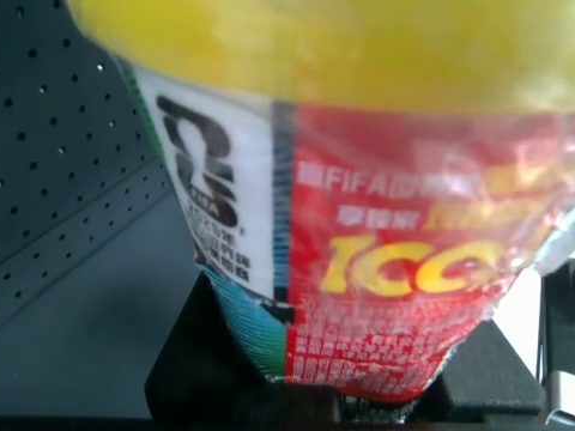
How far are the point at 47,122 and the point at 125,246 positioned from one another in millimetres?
144

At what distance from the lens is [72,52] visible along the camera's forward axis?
0.264m

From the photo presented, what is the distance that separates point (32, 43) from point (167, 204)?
213 millimetres

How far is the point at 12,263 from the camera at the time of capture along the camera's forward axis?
28.0 centimetres

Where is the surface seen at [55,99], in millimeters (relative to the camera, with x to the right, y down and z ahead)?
(-154, -77, 265)

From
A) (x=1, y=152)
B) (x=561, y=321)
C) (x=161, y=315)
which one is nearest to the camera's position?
(x=1, y=152)

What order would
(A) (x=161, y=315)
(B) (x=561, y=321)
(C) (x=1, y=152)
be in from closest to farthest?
(C) (x=1, y=152), (A) (x=161, y=315), (B) (x=561, y=321)

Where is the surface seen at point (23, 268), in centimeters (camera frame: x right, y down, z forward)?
(-19.4, 3.9, 29.1)

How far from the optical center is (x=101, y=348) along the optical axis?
0.987 ft

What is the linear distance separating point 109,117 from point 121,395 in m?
0.211

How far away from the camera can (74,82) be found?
275 millimetres

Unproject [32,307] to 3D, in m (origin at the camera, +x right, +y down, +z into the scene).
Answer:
(-0.200, 0.072, 0.311)

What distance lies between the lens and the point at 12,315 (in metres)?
0.297

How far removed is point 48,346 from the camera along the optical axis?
29.5 centimetres

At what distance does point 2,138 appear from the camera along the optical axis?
0.790 ft

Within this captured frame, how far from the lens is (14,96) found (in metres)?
0.238

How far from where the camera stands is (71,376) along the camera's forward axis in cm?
28.3

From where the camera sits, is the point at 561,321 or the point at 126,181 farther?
the point at 561,321

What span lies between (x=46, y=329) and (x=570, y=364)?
0.561 meters

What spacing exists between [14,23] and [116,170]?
14.3 centimetres

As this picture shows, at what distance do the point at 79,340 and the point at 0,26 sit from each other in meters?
0.216

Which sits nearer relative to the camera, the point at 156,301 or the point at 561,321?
the point at 156,301
